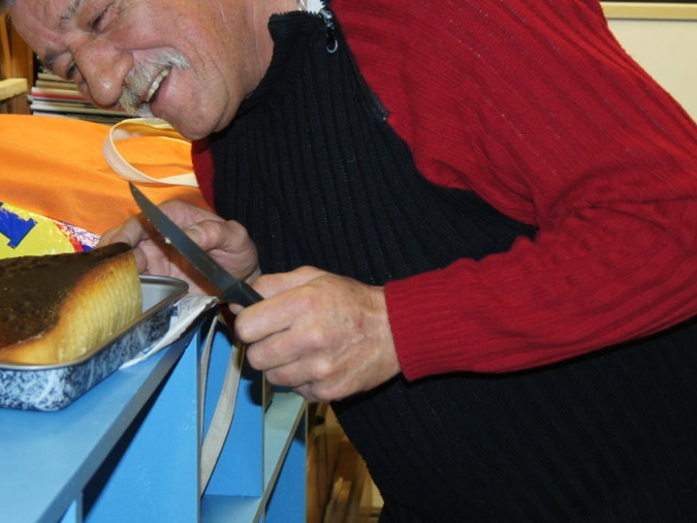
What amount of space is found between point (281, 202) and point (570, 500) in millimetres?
426

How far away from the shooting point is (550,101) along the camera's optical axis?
92cm

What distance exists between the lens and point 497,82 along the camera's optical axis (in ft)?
3.08

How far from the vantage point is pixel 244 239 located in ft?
4.05

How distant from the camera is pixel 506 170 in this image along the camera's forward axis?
38.1 inches

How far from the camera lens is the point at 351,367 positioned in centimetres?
94

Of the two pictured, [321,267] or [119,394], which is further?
[321,267]

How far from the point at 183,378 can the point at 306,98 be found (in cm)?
31

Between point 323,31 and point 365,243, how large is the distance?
215mm

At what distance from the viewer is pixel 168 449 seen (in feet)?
3.54

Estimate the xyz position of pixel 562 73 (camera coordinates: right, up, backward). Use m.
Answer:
(0.18, 0.15, -0.92)

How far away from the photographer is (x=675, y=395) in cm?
111

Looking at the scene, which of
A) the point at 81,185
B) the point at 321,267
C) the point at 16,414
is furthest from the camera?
the point at 81,185

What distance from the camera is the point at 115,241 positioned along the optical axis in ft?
4.10

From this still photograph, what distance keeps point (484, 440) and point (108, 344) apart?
0.41m

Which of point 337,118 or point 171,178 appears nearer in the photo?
point 337,118

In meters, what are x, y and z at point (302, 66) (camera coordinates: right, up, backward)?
(-0.05, 0.20, -1.12)

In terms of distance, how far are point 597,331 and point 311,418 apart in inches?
60.5

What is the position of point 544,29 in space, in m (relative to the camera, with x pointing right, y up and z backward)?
(0.17, 0.20, -0.94)

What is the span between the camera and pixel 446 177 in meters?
1.04

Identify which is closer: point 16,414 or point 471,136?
point 16,414

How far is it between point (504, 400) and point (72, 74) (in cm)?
56

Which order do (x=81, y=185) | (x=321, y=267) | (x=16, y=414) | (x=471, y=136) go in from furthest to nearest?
(x=81, y=185) > (x=321, y=267) > (x=471, y=136) > (x=16, y=414)
